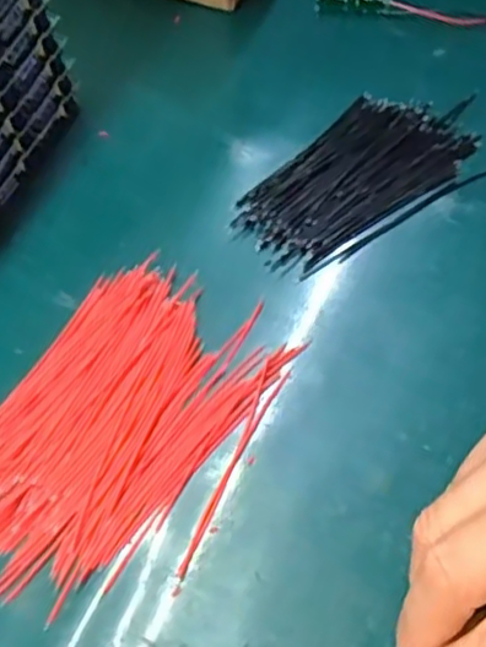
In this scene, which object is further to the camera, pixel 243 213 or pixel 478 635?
pixel 243 213

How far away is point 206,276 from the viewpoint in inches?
13.44

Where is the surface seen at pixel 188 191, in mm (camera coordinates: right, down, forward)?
(-27, -65, 369)

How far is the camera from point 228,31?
440mm

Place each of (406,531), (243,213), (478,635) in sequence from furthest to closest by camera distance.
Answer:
(243,213), (406,531), (478,635)

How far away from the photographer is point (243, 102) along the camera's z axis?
0.414 meters

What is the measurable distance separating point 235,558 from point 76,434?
7.9 cm

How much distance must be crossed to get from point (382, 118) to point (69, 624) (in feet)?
0.891

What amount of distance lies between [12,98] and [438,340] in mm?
222

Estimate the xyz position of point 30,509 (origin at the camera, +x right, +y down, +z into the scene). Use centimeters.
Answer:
(-8.1, 7.0, 28.8)

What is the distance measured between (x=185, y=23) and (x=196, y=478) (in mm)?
274

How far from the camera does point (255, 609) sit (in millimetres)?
270

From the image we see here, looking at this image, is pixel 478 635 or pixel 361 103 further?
pixel 361 103

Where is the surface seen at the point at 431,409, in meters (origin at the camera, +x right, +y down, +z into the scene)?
(0.077, 0.035, 0.308)

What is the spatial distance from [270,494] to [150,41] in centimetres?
27.4

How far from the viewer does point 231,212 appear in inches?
14.16

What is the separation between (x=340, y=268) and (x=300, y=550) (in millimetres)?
127

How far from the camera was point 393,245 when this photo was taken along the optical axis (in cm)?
34.7

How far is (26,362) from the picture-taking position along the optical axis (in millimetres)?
328

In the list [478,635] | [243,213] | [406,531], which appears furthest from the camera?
[243,213]

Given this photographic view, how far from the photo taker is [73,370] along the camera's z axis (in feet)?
1.030

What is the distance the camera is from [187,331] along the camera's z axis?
327 mm

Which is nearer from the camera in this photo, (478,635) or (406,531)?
(478,635)
